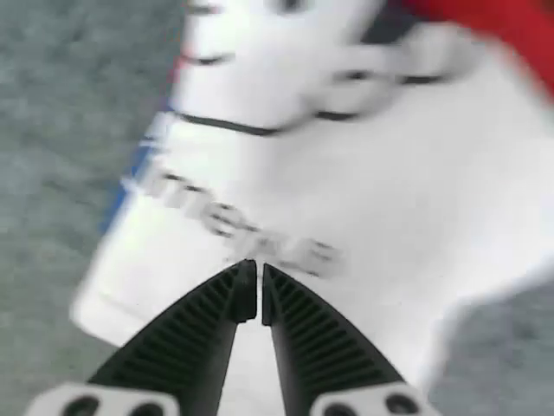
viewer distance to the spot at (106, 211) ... 0.217 meters.
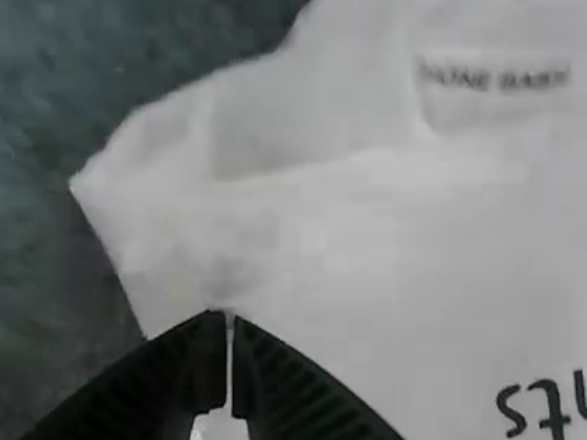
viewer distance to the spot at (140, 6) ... 0.134 meters.
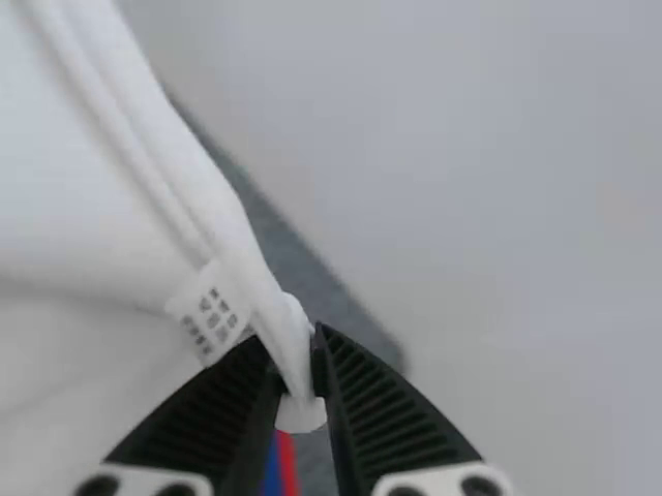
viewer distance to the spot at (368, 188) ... 0.494 meters.
